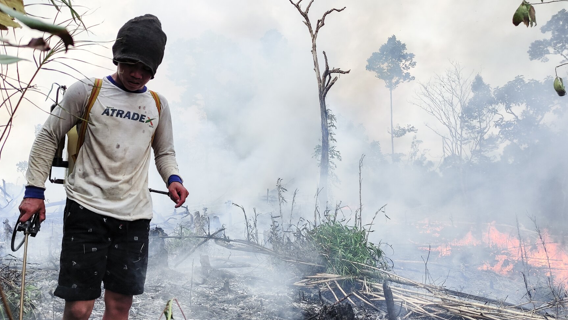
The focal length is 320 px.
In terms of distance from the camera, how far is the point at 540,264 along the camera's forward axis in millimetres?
11247

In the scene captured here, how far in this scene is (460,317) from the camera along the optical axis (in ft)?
12.8

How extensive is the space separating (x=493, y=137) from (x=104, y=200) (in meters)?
22.0

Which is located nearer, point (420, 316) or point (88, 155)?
point (88, 155)

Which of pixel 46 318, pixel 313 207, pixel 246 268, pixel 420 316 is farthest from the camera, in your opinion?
pixel 313 207

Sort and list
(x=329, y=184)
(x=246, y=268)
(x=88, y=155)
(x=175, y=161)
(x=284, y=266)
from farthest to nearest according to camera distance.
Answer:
(x=329, y=184), (x=246, y=268), (x=284, y=266), (x=175, y=161), (x=88, y=155)

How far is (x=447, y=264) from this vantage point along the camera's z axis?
10671 mm

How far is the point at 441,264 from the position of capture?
35.2ft

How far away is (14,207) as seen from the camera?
16465mm

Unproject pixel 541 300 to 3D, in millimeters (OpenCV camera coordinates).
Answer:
(5476, 2989, 6993)

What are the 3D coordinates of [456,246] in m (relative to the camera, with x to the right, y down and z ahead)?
(6.72, 3.40, 12.77)

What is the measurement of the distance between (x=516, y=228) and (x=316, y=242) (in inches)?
536

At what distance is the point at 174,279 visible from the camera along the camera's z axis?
522cm

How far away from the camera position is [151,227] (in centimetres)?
1332

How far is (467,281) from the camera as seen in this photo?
8841 mm

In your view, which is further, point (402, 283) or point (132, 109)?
point (402, 283)

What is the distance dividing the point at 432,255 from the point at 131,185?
40.3 feet

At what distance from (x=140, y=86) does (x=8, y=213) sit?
62.0 feet

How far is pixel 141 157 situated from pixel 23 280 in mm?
1265

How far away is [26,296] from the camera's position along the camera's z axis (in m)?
3.11

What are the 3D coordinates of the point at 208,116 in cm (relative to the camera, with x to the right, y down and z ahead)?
(-644, -371, 2738)

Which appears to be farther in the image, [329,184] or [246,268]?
[329,184]

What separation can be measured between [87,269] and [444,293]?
4465 mm
